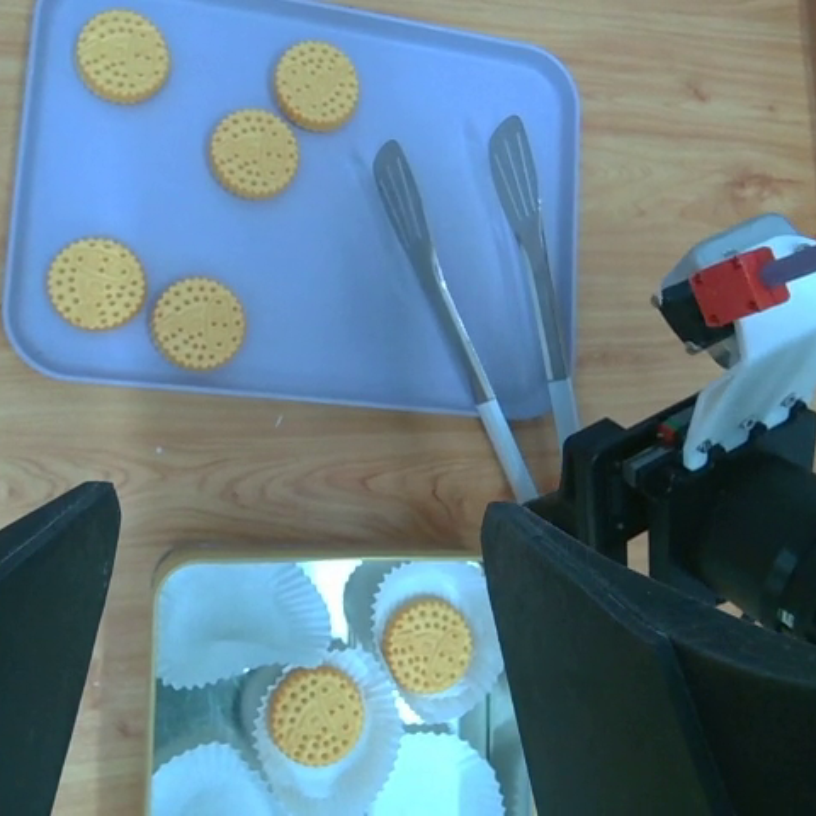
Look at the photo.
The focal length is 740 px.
The lilac tray at pixel (x=344, y=347) is the target; the vertical direction the cookie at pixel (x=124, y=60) needs to travel in the image is down.
The lilac tray at pixel (x=344, y=347), when compared with the cookie in the photo, sits on the right.
